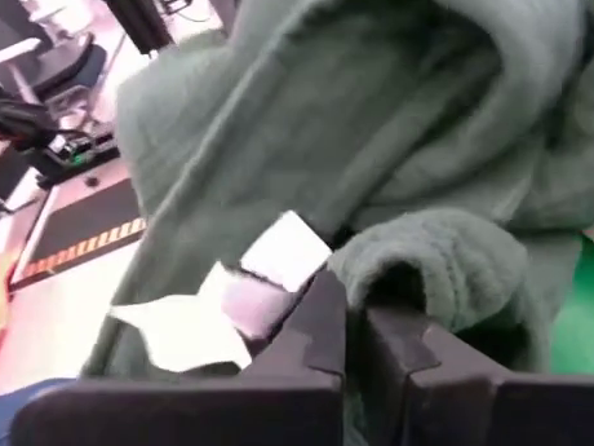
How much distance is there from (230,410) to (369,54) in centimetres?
11.8

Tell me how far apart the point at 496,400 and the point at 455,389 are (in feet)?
0.04

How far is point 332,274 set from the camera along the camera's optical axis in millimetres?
97

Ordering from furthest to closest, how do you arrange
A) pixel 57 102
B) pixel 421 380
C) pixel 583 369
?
pixel 57 102 → pixel 583 369 → pixel 421 380

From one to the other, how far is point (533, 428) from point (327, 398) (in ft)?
0.06

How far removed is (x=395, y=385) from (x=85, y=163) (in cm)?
64.8

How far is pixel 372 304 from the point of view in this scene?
0.271 feet

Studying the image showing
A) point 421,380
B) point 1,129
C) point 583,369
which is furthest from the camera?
point 1,129

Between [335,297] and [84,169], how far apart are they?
0.64 meters

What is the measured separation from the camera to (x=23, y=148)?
1.935ft

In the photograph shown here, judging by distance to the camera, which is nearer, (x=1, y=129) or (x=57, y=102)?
(x=1, y=129)

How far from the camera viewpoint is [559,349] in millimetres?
232

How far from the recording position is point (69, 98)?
202.9cm

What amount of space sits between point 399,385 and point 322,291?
0.03 meters

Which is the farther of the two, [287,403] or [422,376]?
[422,376]

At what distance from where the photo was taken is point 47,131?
0.59 metres

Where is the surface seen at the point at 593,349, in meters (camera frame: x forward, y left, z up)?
(0.224, -0.163, -0.069)

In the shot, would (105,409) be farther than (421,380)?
No

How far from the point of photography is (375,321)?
3.02 inches

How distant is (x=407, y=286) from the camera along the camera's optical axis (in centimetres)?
8.7

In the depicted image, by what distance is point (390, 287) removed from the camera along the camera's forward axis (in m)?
0.09

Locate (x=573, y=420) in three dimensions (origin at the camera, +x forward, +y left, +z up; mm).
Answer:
(34, -23, -16)

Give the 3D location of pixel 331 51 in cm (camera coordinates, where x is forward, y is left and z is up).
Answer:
(12.7, -1.0, 5.2)
